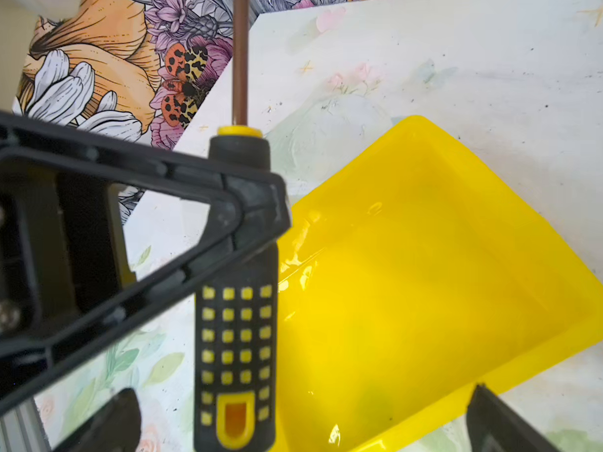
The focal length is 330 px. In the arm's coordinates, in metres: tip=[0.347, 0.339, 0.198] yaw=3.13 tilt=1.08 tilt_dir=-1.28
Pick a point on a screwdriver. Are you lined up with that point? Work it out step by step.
Screwdriver: at (235, 355)
Where the gripper would land if it went straight down: (419, 413)
Gap right in the image ≈ -0.011 m
Gap up in the image ≈ 0.009 m
Image right, in the arm's axes = (cos(yaw), sin(yaw)) = (cos(3.13), sin(3.13)) = (-1.000, 0.012)
Image up, in the arm's axes = (-sin(yaw), cos(yaw)) = (-0.012, -1.000)
Move = gap right · image right + gap up · image up = -0.011 · (-1.000, 0.012) + 0.009 · (-0.012, -1.000) = (0.011, -0.009) m
Target = tip + move = (0.347, 0.339) + (0.011, -0.009) = (0.358, 0.330) m
Length of the move = √(0.011² + (-0.009)²) = 0.014 m
Lined up (within 0.02 m)? 0.014 < 0.02, so yes
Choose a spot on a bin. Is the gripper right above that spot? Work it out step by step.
Bin: at (427, 287)
Where the gripper would land if it went straight down: (419, 413)
Gap right in the image ≈ 0.010 m
Gap up in the image ≈ 0.085 m
Image right, in the arm's axes = (cos(yaw), sin(yaw)) = (cos(3.13), sin(3.13)) = (-1.000, 0.012)
Image up, in the arm's axes = (-sin(yaw), cos(yaw)) = (-0.012, -1.000)
Move = gap right · image right + gap up · image up = 0.010 · (-1.000, 0.012) + 0.085 · (-0.012, -1.000) = (-0.011, -0.085) m
Target = tip + move = (0.347, 0.339) + (-0.011, -0.085) = (0.336, 0.254) m
Length of the move = √((-0.011)² + (-0.085)²) = 0.086 m
Lined up (within 0.02 m)? 0.086 ≥ 0.02, so no
